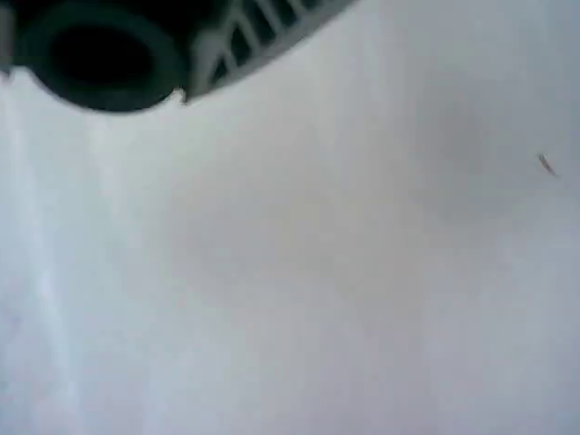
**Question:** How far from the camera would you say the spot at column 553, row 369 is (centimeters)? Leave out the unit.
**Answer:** 20.4

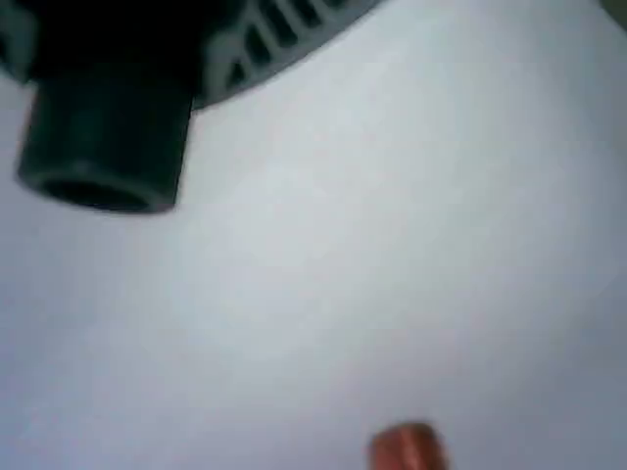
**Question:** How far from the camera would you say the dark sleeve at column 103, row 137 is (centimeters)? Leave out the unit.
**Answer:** 6.5

